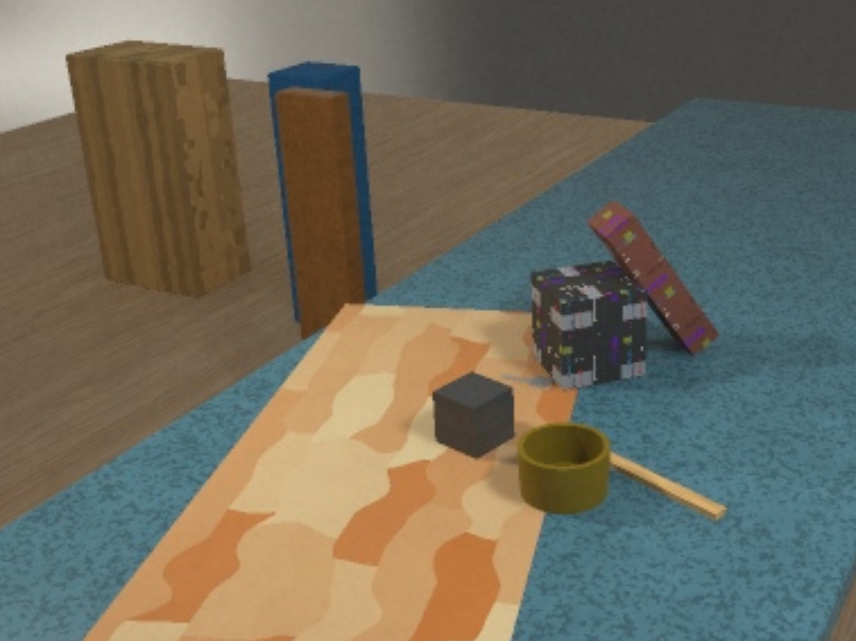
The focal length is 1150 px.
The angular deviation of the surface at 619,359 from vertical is 0 deg.
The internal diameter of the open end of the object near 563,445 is 6 cm.
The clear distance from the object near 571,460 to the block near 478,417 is 5 cm.
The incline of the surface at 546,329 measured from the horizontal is 90 deg.
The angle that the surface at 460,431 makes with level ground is 90 deg.
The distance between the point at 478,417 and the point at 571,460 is 8 cm.
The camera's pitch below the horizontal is 24 deg.
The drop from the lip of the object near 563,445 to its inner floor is 3 cm.
